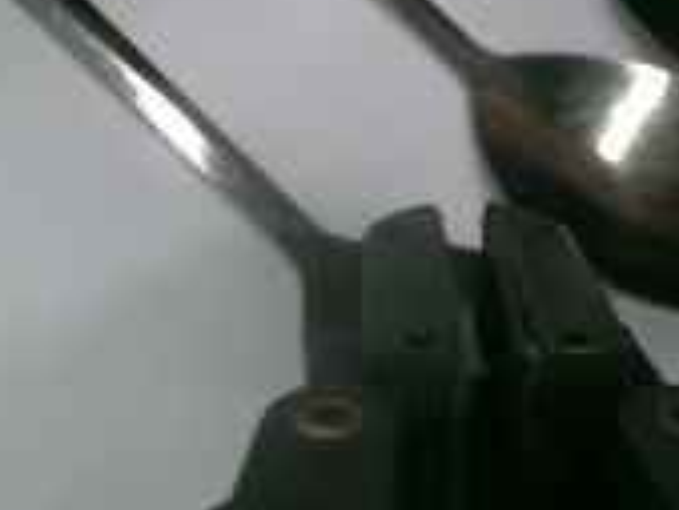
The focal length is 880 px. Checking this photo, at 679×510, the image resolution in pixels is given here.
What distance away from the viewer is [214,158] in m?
0.116

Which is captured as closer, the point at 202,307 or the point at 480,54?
the point at 202,307

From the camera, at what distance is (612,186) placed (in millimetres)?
114

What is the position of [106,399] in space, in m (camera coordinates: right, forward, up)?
(-0.027, 0.104, -0.017)

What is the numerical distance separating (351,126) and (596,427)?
0.062 m

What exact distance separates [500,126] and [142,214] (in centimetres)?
5.2

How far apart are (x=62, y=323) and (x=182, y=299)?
0.016 meters

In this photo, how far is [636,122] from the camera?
12.2 centimetres

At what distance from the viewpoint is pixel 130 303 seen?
10.9 cm

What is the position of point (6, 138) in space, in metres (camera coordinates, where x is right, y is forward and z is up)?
(-0.041, 0.110, 0.015)

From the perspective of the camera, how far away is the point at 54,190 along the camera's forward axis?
110 mm

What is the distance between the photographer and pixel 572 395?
0.242 feet

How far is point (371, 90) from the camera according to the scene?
125 millimetres

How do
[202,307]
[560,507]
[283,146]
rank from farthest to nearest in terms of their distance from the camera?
[283,146]
[202,307]
[560,507]

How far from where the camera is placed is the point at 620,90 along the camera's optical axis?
0.126 meters

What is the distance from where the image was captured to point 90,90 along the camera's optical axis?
114 mm

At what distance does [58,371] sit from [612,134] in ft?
0.262

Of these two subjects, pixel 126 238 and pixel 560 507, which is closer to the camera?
pixel 560 507

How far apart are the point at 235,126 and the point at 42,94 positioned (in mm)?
25

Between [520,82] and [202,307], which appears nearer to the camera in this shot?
[202,307]

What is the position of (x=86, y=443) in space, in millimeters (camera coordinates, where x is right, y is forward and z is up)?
(-26, 93, -20)

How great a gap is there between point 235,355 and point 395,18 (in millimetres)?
61

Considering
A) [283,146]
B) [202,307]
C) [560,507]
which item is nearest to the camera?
[560,507]
